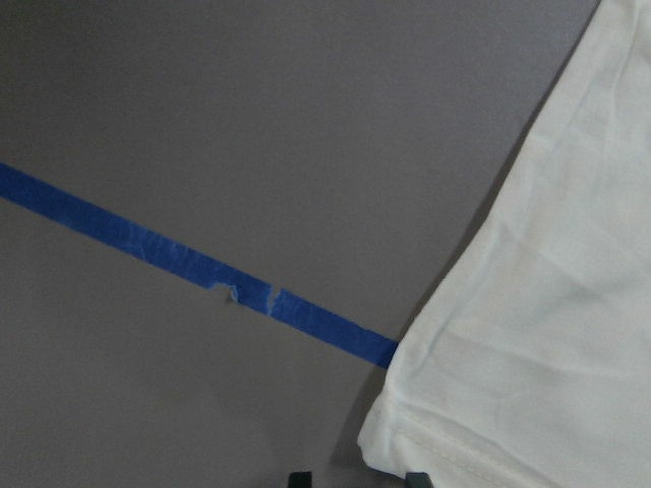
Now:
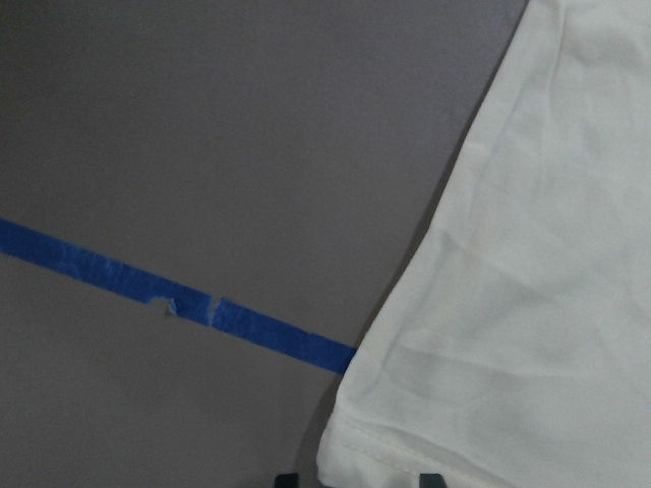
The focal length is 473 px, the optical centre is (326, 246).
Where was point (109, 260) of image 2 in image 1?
[173, 241]
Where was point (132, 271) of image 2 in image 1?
[195, 252]
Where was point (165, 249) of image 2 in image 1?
[226, 232]
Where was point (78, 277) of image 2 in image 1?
[143, 255]
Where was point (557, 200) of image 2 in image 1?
[616, 200]
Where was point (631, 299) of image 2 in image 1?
out of view
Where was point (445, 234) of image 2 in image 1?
[502, 224]
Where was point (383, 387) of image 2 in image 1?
[430, 375]
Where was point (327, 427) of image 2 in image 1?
[371, 408]
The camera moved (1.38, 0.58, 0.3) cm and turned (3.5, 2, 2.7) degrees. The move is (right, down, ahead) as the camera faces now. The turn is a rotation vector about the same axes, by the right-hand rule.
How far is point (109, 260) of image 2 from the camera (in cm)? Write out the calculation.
In image 1: (173, 241)
Lens distortion: small
Without the rotation = (173, 241) rotated by (-3.5, -2, -2.7) degrees = (155, 278)
Disparity in x = 155 - 109 = 46 px
Pixels from centre = 155 - 326 = -171 px
Depth = (focal length · move right - pixels from centre · move ahead) / disparity = (473 · 1.38 - (-171) · 0.3) / 46 = (652.74 - (-51.3)) / 46 = 704.04 / 46 = 15.3 cm
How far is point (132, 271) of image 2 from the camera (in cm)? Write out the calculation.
In image 1: (195, 252)
Lens distortion: small
Without the rotation = (195, 252) rotated by (-3.5, -2, -2.7) degrees = (178, 288)
Disparity in x = 178 - 132 = 46 px
Pixels from centre = 178 - 326 = -148 px
Depth = (focal length · move right - pixels from centre · move ahead) / disparity = (473 · 1.38 - (-148) · 0.3) / 46 = (652.74 - (-44.4)) / 46 = 697.14 / 46 = 15.2 cm
